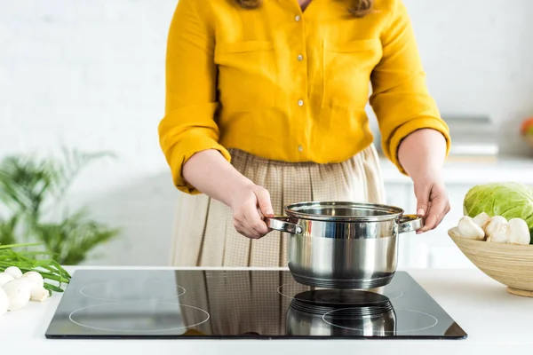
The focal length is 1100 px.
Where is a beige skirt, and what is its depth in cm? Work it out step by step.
Pixel: (284, 188)
Edge pixels: (172, 248), (378, 161)
Size in the image = sqrt((378 - 172)**2 + (248 - 161)**2) = 224 px
Real size ~ 49.8 cm
Distance from the camera = focal length * real size / size in the image = 1100 * 49.8 / 224 = 244.6 cm
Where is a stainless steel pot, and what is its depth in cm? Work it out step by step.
Pixel: (343, 242)
Edge pixels: (266, 223), (419, 228)
Size in the image = sqrt((419 - 266)**2 + (228 - 223)**2) = 153 px
Real size ~ 24.2 cm
Distance from the camera = focal length * real size / size in the image = 1100 * 24.2 / 153 = 174.0 cm
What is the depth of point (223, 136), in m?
2.441
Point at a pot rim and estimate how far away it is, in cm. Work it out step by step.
Pixel: (373, 207)
Edge pixels: (283, 209), (403, 212)
Size in the image = sqrt((403 - 283)**2 + (212 - 209)**2) = 120 px
Real size ~ 20.0 cm
Distance from the camera = focal length * real size / size in the image = 1100 * 20.0 / 120 = 183.3 cm
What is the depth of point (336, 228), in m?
1.719
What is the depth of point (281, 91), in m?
2.352
